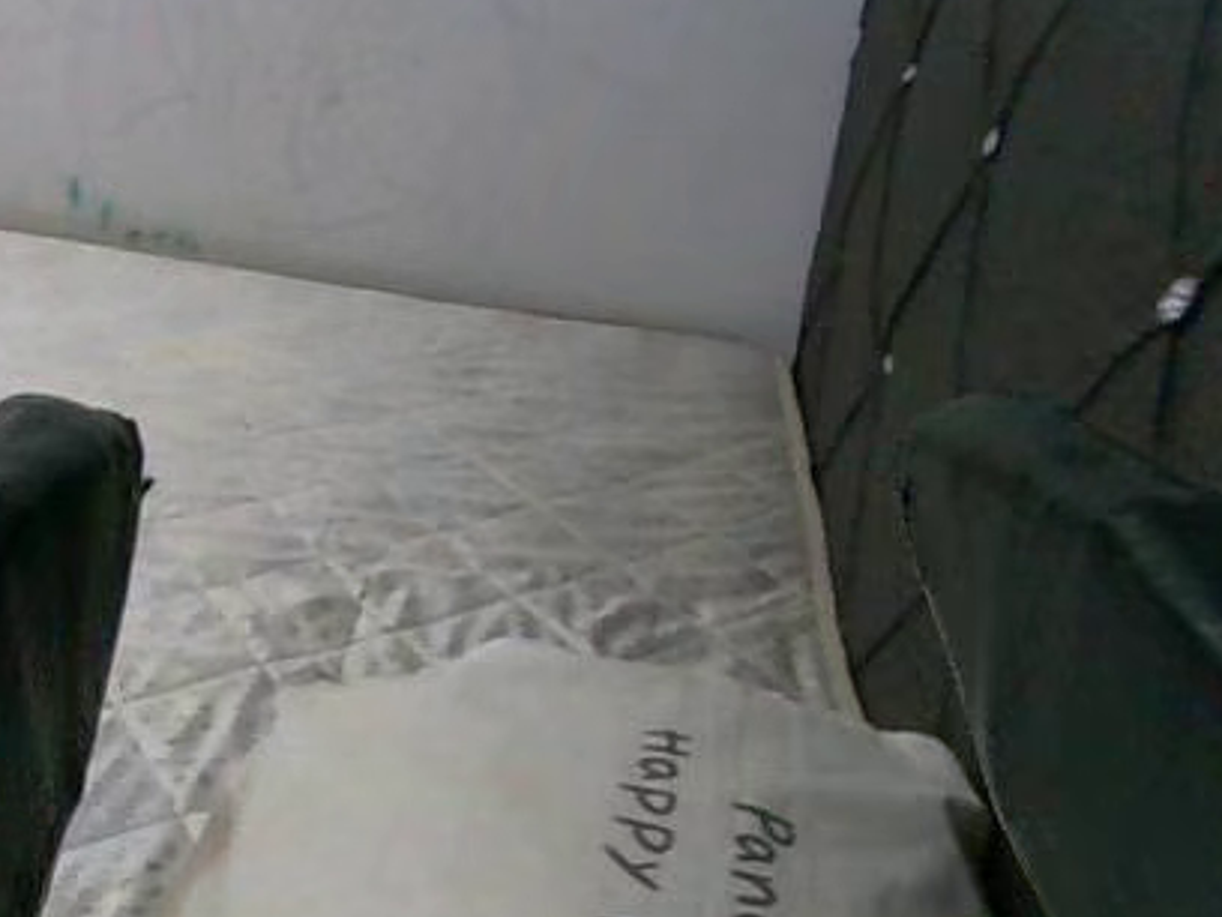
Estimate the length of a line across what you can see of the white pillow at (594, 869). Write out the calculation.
True size ≈ 28.4 cm
Opposite edges: (199, 869), (968, 869)
Apparent size = 968 − 199 = 769 px
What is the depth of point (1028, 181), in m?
0.589
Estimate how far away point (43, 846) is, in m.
0.082
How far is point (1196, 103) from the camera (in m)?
0.429
